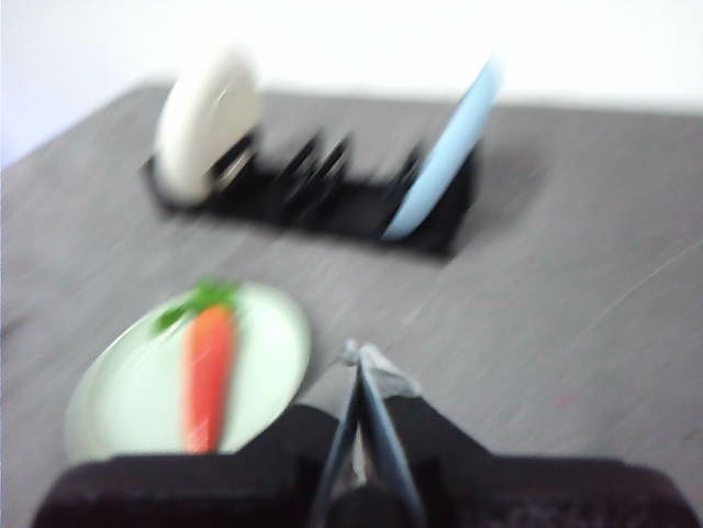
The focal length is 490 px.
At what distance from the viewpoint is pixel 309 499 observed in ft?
0.219

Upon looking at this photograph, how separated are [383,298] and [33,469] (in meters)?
0.340

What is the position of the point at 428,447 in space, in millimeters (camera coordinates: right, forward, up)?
(11, 82, -30)

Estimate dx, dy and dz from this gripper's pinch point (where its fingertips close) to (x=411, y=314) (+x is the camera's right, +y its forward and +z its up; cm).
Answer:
(5.1, 35.7, -2.5)

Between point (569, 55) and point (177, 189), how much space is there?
0.571 meters

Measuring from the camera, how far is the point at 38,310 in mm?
559

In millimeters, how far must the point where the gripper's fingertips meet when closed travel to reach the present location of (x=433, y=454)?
57

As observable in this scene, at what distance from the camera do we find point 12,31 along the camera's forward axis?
41.37 inches

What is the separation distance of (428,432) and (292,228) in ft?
1.734

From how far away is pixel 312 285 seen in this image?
0.539 m

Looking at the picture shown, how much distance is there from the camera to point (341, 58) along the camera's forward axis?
846 mm

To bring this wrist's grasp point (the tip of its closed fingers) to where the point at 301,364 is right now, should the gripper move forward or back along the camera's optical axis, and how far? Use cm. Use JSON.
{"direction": "forward", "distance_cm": 32.4}

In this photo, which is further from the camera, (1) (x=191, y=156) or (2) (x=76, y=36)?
(2) (x=76, y=36)

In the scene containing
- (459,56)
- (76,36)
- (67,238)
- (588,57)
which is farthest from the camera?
(76,36)

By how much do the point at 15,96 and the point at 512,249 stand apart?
1180 millimetres

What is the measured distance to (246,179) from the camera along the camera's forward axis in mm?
678

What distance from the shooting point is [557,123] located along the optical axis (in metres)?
0.721

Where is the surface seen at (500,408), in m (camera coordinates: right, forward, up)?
(0.114, 0.404, -0.119)

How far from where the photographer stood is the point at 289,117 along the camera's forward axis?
0.845 m

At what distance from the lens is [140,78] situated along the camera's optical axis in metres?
1.017

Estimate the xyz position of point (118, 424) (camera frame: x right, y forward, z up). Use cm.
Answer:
(-21.2, 43.7, -14.2)

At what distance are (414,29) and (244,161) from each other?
1.133 ft

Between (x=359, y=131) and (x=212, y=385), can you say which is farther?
(x=359, y=131)

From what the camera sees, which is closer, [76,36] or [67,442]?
[67,442]

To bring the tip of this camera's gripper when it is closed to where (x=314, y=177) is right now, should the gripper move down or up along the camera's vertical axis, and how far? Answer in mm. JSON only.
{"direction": "up", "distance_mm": 122}

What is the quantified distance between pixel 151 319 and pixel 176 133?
0.197 meters

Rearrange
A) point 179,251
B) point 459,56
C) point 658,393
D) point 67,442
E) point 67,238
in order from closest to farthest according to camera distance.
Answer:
point 658,393 → point 67,442 → point 179,251 → point 67,238 → point 459,56
